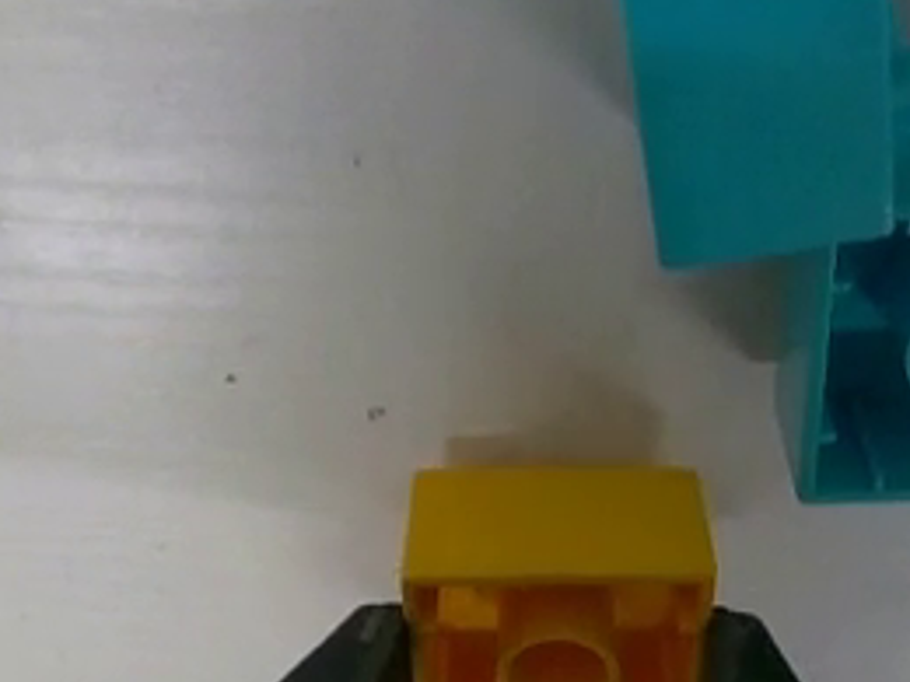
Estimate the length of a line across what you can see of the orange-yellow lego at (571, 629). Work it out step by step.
Real span ≈ 3.0 cm
Opposite edges: (414, 629), (705, 629)
Apparent span = 705 − 414 = 291 px
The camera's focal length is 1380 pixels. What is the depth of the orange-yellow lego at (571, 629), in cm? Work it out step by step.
Depth = focal length × real span / apparent span = 1380 × 3.0 / 291 = 14.2 cm
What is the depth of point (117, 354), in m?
0.149
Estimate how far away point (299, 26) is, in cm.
12.8
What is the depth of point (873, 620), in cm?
17.3
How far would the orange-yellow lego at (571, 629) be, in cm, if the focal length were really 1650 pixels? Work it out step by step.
Depth = focal length × real span / apparent span = 1650 × 3.0 / 291 = 17.0 cm
